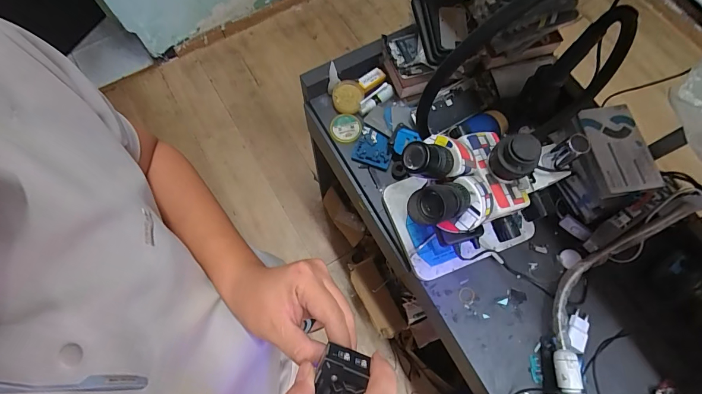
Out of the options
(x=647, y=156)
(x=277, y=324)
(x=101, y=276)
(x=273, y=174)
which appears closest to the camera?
(x=101, y=276)

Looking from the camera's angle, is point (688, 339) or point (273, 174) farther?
point (273, 174)

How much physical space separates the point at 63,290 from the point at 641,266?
85.2 centimetres

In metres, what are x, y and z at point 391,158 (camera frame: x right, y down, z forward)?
(0.084, -0.081, 0.744)

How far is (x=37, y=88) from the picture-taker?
0.242 m

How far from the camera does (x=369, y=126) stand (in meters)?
0.761

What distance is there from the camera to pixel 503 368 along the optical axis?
25.36 inches

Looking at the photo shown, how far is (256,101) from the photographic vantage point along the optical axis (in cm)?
169.7

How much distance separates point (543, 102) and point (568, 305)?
1.278 feet

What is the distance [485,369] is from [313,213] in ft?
3.265

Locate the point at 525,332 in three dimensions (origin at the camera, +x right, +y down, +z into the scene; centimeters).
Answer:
(32.2, 25.0, 65.7)

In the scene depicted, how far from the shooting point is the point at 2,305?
0.576 ft

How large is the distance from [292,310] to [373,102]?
55.9cm

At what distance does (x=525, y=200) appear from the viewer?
18.07 inches

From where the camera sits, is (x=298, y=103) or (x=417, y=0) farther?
(x=298, y=103)

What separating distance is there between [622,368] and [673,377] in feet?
0.275

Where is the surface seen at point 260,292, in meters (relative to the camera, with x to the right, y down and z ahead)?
(-0.083, 0.087, 0.325)

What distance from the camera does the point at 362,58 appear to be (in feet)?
2.575

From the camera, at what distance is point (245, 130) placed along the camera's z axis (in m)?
1.638

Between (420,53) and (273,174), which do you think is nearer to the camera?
(420,53)

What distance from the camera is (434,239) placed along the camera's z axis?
26.26 inches

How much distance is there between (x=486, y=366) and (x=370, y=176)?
0.420 meters

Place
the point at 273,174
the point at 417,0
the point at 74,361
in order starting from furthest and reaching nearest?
the point at 273,174 > the point at 417,0 > the point at 74,361
